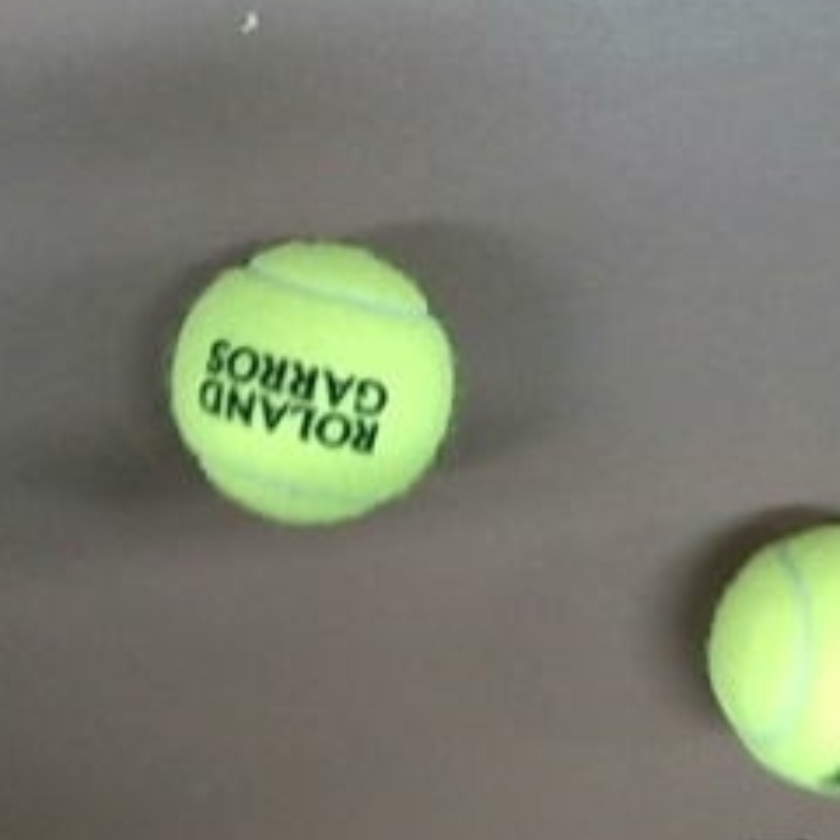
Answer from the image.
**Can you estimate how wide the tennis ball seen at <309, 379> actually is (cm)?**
To grasp the tennis ball seen at <309, 379>, the gripper must open about 6.5 cm.

